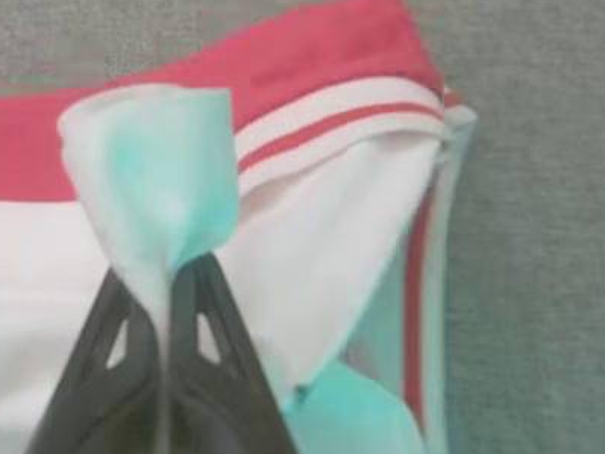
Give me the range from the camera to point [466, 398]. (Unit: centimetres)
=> 15.9 cm
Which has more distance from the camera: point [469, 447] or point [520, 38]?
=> point [520, 38]
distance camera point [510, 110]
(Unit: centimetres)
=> 18.5 cm
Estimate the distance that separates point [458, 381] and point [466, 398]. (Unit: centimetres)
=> 0.4 cm
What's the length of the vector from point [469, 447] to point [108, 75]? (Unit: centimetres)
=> 12.4 cm
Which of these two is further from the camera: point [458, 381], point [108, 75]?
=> point [108, 75]
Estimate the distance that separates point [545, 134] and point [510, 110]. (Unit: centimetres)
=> 1.0 cm
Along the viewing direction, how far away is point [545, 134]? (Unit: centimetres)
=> 18.2 cm
